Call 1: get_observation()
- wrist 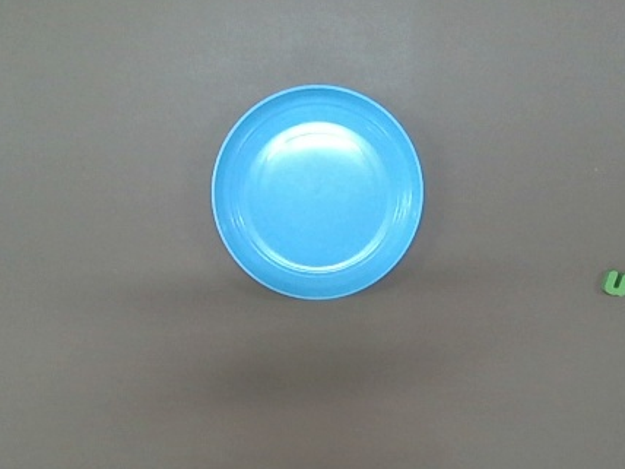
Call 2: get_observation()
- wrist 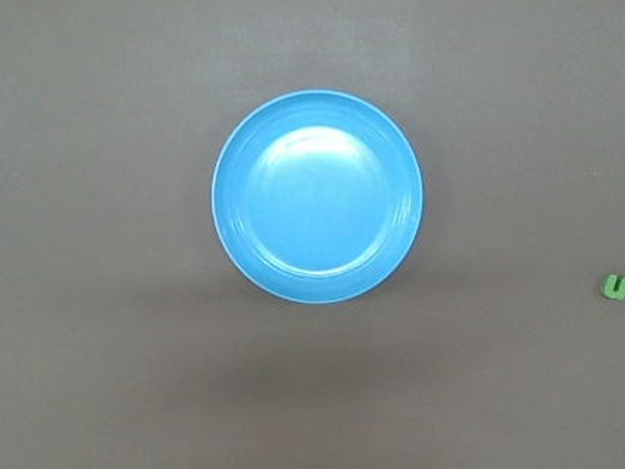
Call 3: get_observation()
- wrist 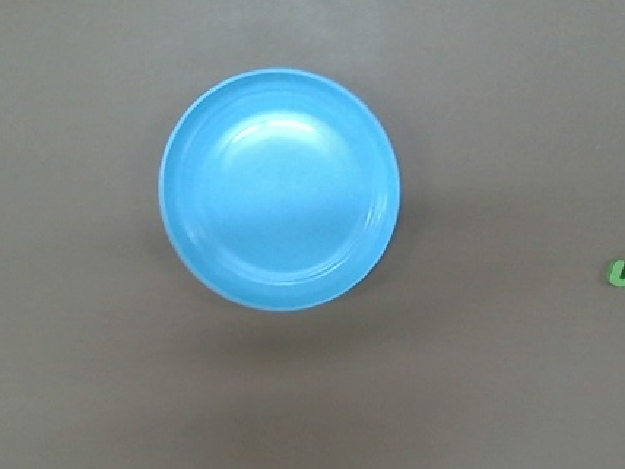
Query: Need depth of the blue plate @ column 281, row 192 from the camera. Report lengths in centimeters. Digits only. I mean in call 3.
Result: 47.9
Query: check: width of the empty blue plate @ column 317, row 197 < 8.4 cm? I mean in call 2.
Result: no
